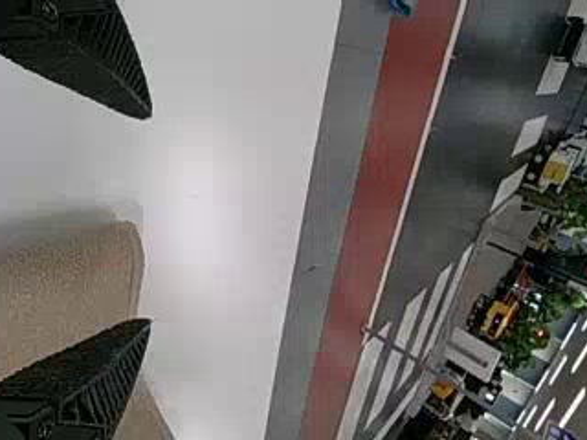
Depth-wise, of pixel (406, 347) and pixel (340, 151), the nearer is pixel (340, 151).
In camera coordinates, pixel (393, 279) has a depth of 3.8 m.
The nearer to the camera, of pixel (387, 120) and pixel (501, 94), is pixel (387, 120).
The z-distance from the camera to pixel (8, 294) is 0.3 m.
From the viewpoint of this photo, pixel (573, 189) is 7.7 m away.
